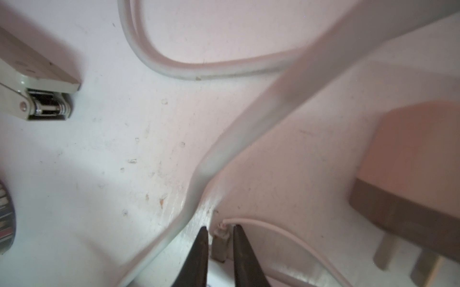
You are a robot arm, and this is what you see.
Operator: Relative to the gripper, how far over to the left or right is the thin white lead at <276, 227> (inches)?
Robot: 1.2 in to the right
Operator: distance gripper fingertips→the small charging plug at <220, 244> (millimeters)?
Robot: around 8 mm
